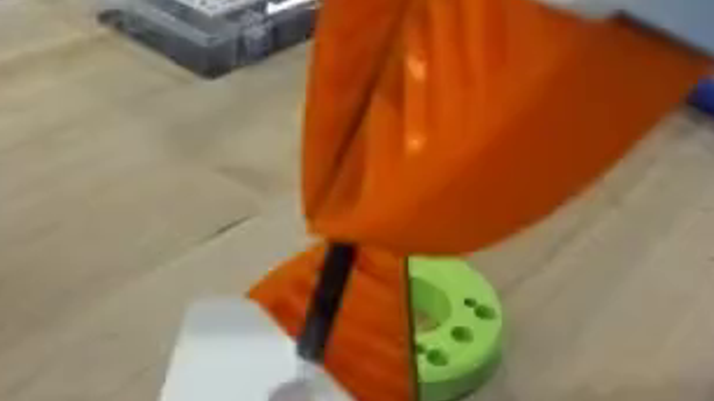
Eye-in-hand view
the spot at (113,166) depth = 47.5 cm
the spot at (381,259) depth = 11.4 cm
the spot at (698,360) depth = 38.8 cm
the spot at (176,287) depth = 40.0 cm
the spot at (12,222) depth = 42.9 cm
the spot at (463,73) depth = 11.7 cm
